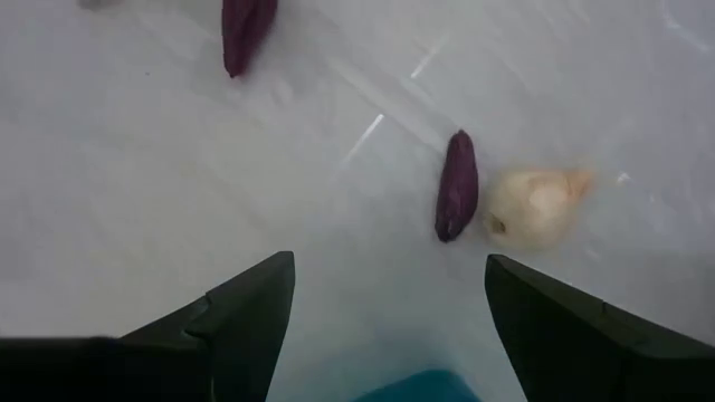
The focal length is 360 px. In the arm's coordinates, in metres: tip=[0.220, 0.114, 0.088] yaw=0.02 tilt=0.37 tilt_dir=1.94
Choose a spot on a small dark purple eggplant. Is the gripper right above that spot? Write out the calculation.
Small dark purple eggplant: at (458, 195)
Going straight down, the gripper lands at: (400, 234)
Error right in the picture ≈ 0.029 m
Error up in the picture ≈ 0.021 m
Picture right, in the arm's axes = (cos(yaw), sin(yaw)) = (cos(0.02), sin(0.02)) = (1.000, 0.020)
Picture up, in the arm's axes = (-sin(yaw), cos(yaw)) = (-0.020, 1.000)
Move = error right × picture right + error up × picture up = 0.029 × (1.000, 0.020) + 0.021 × (-0.020, 1.000) = (0.029, 0.022) m
Target = tip + move = (0.220, 0.114) + (0.029, 0.022) = (0.249, 0.136) m
Length of the move = √(0.029² + 0.022²) = 0.036 m
Lined up (within 0.02 m)? 0.036 ≥ 0.02, so no
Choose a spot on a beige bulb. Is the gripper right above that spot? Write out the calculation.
Beige bulb: at (534, 197)
Going straight down, the gripper lands at: (400, 234)
Error right in the picture ≈ 0.059 m
Error up in the picture ≈ 0.021 m
Picture right, in the arm's axes = (cos(yaw), sin(yaw)) = (cos(0.02), sin(0.02)) = (1.000, 0.020)
Picture up, in the arm's axes = (-sin(yaw), cos(yaw)) = (-0.020, 1.000)
Move = error right × picture right + error up × picture up = 0.059 × (1.000, 0.020) + 0.021 × (-0.020, 1.000) = (0.059, 0.022) m
Target = tip + move = (0.220, 0.114) + (0.059, 0.022) = (0.279, 0.136) m
Length of the move = √(0.059² + 0.022²) = 0.063 m
Lined up (within 0.02 m)? 0.063 ≥ 0.02, so no
